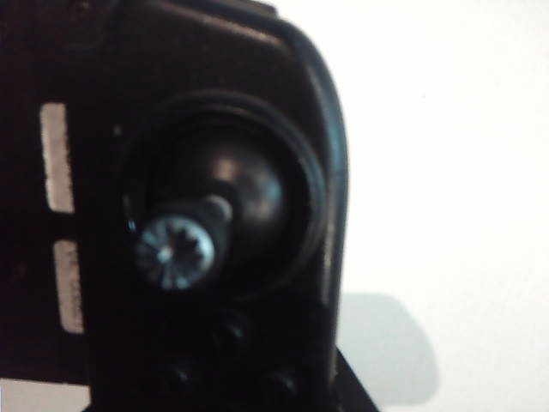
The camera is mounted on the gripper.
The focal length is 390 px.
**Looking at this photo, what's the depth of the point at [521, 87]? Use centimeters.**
About 8.4 centimeters

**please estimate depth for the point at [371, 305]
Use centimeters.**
About 10.8 centimeters

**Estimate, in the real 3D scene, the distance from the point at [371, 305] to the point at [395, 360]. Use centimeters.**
About 2.1 centimeters

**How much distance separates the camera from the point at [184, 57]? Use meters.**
About 0.051 meters

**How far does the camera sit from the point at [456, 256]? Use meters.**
About 0.099 meters

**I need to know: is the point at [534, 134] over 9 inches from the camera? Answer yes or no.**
No

